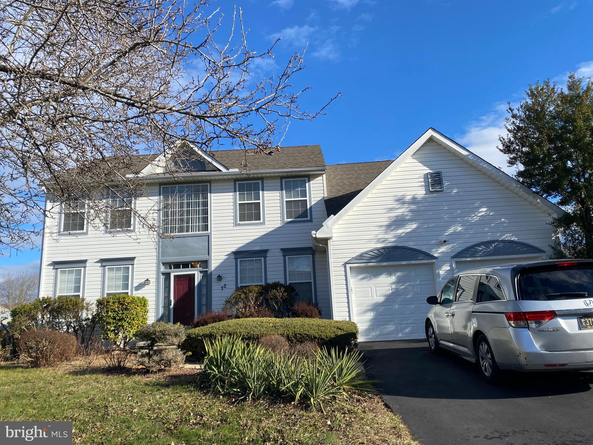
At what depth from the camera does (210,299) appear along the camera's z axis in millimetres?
14773

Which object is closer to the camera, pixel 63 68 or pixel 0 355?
pixel 63 68

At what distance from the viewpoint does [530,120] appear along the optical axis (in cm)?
1248

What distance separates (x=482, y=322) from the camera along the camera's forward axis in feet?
20.0

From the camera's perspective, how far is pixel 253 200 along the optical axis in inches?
616

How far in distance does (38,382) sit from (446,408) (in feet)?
23.6

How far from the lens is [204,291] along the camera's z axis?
15000 mm

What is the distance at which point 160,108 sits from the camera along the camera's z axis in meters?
5.43

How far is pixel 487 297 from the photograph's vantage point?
6227 mm

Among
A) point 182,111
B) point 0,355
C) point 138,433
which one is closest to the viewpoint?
point 138,433

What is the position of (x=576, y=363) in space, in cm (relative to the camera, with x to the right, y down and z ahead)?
(348, 175, 510)

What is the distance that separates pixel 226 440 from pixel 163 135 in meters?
3.96

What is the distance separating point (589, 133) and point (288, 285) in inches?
380

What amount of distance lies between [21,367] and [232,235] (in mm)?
7513

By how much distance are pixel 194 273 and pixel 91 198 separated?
866 cm

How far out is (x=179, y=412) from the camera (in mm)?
5254

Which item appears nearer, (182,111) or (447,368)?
(182,111)

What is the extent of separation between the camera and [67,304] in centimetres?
1298

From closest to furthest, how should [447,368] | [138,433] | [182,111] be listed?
[138,433] < [182,111] < [447,368]

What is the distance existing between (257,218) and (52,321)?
7464 millimetres

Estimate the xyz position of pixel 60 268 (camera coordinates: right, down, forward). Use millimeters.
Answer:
(-8926, 1750, 15523)

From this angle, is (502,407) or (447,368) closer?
(502,407)

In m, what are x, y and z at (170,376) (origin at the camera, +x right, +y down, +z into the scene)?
(-2.33, 2.85, 7.57)
